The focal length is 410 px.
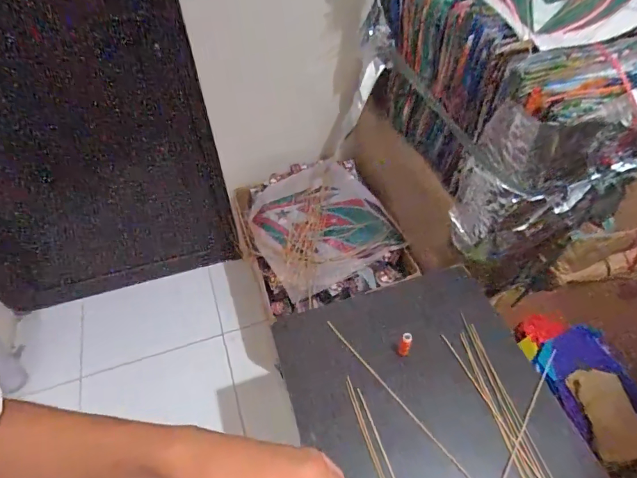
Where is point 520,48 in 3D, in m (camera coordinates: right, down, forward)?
(0.333, -0.315, 0.676)

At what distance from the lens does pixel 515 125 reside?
671 mm

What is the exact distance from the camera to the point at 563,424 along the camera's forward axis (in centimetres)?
105.4

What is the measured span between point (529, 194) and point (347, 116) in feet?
1.850

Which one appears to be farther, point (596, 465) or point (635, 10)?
point (596, 465)

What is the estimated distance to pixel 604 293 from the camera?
4.315 feet

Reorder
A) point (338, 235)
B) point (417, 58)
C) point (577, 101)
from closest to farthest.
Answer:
point (577, 101) → point (417, 58) → point (338, 235)

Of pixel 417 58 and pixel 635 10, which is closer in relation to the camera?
pixel 635 10

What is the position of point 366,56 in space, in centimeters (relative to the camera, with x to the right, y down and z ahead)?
(13.0, -49.9, 112.0)

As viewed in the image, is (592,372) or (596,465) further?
(592,372)

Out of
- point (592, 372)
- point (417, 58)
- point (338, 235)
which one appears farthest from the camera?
point (592, 372)

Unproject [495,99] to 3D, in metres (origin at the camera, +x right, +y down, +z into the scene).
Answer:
(0.317, -0.249, 0.734)

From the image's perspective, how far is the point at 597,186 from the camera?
2.568 ft

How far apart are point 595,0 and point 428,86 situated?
343 millimetres

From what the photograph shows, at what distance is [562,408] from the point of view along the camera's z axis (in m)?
1.064

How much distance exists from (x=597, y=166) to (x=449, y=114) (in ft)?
1.022

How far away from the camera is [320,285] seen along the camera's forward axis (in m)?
1.150

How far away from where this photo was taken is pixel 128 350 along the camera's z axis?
1.520 meters

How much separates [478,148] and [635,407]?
3.484 feet

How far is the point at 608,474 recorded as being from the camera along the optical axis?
0.990m

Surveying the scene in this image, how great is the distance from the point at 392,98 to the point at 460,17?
1.070 ft

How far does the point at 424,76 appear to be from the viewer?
98.0 cm

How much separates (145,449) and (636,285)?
58.45 inches
